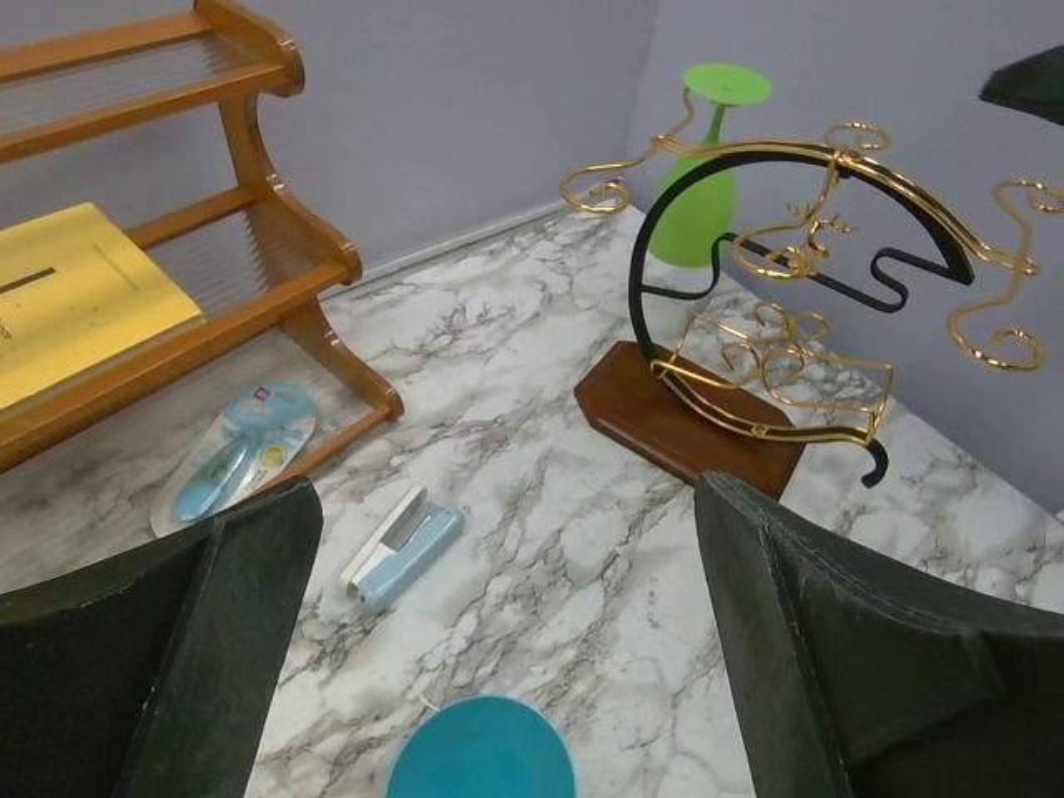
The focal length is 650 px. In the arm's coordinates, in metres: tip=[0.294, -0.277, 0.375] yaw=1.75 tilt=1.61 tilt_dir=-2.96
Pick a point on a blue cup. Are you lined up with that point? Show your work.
Blue cup: at (486, 747)
Spot straight below the gripper: (470, 753)
Offset right in the picture ~ 0.009 m
Offset up in the picture ~ 0.003 m
Picture right, in the arm's axes = (cos(yaw), sin(yaw)) = (cos(1.75), sin(1.75)) = (-0.178, 0.984)
Picture up, in the arm's axes = (-sin(yaw), cos(yaw)) = (-0.984, -0.178)
Move = offset right * picture right + offset up * picture up = 0.009 * (-0.178, 0.984) + 0.003 * (-0.984, -0.178) = (-0.005, 0.008) m
Goal = tip + move = (0.294, -0.277) + (-0.005, 0.008) = (0.289, -0.269) m
Length of the move = sqrt((-0.005)**2 + 0.008**2) = 0.009 m
Lined up (within 0.02 m)? 0.009 < 0.02, so yes
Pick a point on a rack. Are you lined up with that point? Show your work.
Rack: at (250, 253)
Spot straight below the gripper: (470, 753)
Offset right in the picture ~ -0.194 m
Offset up in the picture ~ 0.350 m
Picture right, in the arm's axes = (cos(yaw), sin(yaw)) = (cos(1.75), sin(1.75)) = (-0.178, 0.984)
Picture up, in the arm's axes = (-sin(yaw), cos(yaw)) = (-0.984, -0.178)
Move = offset right * picture right + offset up * picture up = -0.194 * (-0.178, 0.984) + 0.350 * (-0.984, -0.178) = (-0.310, -0.253) m
Goal = tip + move = (0.294, -0.277) + (-0.310, -0.253) = (-0.016, -0.530) m
Length of the move = sqrt((-0.310)**2 + (-0.253)**2) = 0.400 m
Lined up (within 0.02 m)? 0.400 >= 0.02, so no
